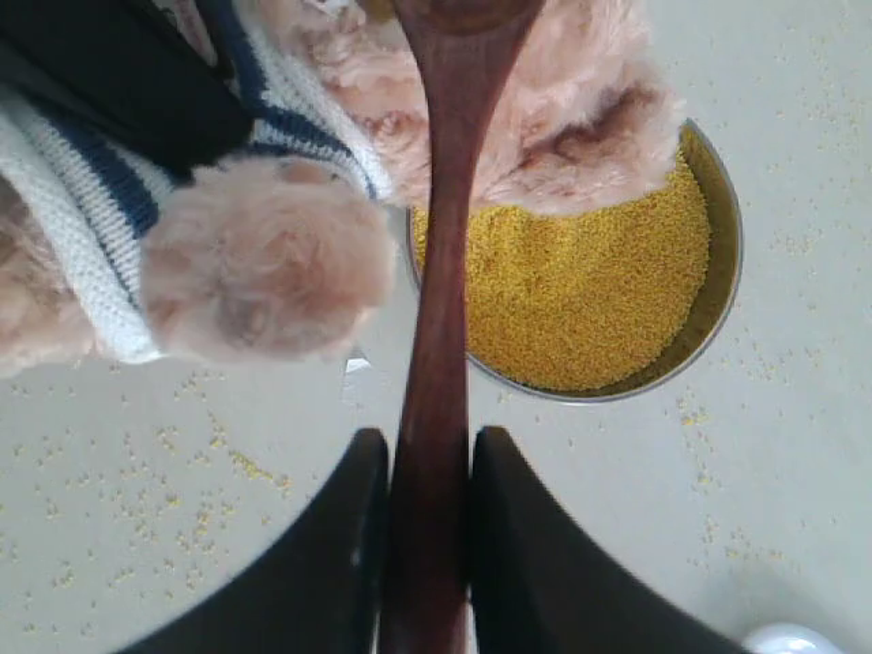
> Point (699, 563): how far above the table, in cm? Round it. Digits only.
0
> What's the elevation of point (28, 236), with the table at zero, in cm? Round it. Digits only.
15
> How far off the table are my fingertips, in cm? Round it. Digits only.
19
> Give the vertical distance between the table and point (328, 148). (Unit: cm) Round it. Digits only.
14
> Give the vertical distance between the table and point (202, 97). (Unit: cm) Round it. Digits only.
15
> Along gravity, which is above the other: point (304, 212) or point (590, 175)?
point (304, 212)
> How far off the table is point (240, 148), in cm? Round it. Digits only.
14
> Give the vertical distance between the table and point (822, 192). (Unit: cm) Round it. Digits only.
0
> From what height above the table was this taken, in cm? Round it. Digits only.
32
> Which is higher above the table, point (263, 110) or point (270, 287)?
point (270, 287)
